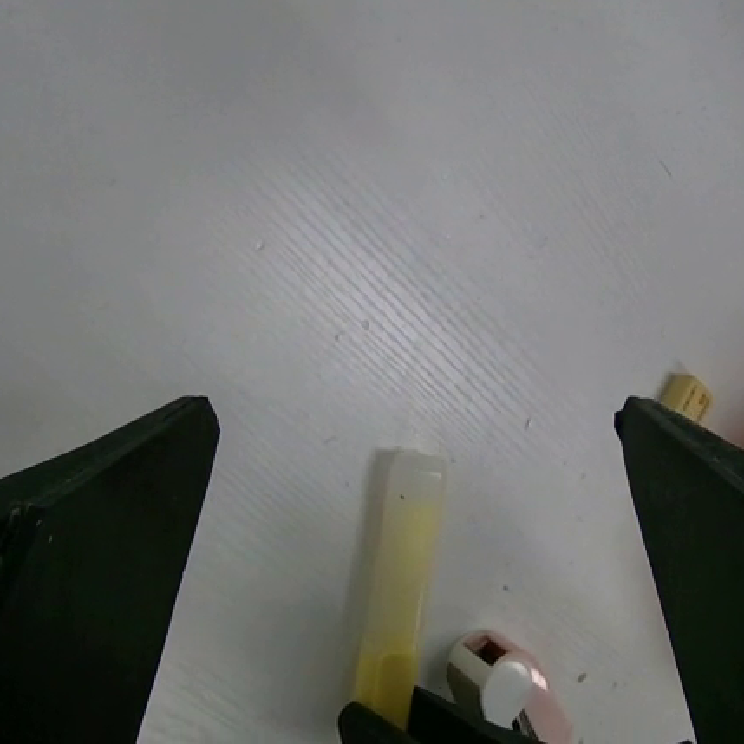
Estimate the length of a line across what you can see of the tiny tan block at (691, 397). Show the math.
Physical span ~ 2.5 cm
Edges: (666, 384), (709, 407)
Span in the image = sqrt((709 - 666)**2 + (407 - 384)**2) = 49 px
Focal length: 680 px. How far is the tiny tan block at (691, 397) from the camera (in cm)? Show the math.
Distance from the camera = focal length * physical span / span in the image = 680 * 2.5 / 49 = 34.7 cm
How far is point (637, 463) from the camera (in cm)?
14.0
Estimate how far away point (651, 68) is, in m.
0.330
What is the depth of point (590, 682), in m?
0.328
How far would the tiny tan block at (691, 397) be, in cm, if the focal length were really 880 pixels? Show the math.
Distance from the camera = focal length * physical span / span in the image = 880 * 2.5 / 49 = 44.9 cm
